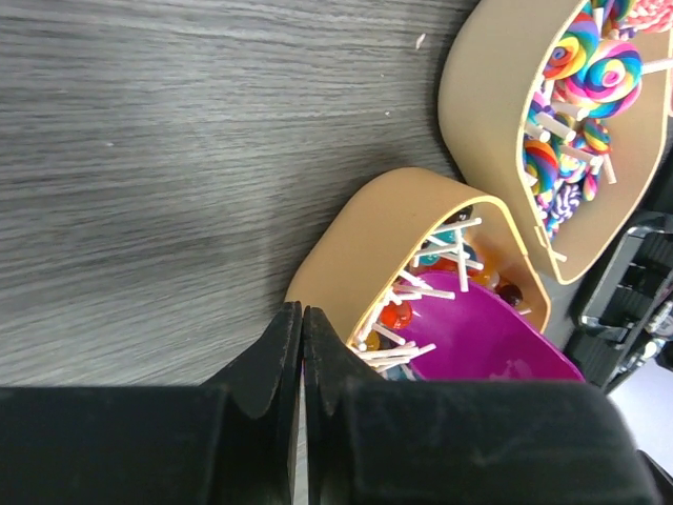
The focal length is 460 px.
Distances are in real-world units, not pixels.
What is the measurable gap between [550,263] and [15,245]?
0.784 ft

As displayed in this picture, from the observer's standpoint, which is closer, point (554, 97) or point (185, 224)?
point (185, 224)

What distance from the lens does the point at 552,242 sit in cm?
30.8

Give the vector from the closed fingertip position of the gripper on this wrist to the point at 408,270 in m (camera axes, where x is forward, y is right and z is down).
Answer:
(0.060, 0.044, -0.010)

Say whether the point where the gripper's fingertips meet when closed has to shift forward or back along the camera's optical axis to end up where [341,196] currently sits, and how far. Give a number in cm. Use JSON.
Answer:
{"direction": "forward", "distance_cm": 3.2}

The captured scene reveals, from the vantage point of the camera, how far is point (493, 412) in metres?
0.033

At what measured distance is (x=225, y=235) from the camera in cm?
15.2

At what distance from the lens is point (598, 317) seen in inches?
18.36

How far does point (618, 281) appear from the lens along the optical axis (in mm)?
469

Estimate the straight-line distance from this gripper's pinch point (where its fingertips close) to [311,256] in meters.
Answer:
0.031

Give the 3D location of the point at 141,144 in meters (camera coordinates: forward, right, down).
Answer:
(0.120, -0.053, -0.029)

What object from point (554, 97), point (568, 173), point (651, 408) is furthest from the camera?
point (651, 408)

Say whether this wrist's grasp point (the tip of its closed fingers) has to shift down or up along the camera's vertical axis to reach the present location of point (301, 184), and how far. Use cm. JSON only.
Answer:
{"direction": "up", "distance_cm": 4.3}

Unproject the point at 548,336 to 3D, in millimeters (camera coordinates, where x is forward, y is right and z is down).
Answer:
(476, 216, 86)

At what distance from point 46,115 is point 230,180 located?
0.055 meters

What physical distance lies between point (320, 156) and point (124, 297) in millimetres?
82

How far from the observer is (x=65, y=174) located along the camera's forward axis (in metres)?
0.111

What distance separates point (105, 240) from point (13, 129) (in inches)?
1.46

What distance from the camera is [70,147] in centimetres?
10.9

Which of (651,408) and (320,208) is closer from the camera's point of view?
(320,208)

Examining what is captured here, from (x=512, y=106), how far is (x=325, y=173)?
68mm

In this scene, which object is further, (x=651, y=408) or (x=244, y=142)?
(x=651, y=408)

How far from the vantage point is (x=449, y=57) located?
17.7 centimetres

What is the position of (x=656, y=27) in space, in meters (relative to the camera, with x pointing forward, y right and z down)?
(0.200, 0.135, -0.095)

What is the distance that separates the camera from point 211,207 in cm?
14.4

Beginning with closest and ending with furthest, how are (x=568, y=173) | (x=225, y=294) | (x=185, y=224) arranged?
1. (x=185, y=224)
2. (x=225, y=294)
3. (x=568, y=173)

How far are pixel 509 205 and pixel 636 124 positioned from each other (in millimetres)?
127
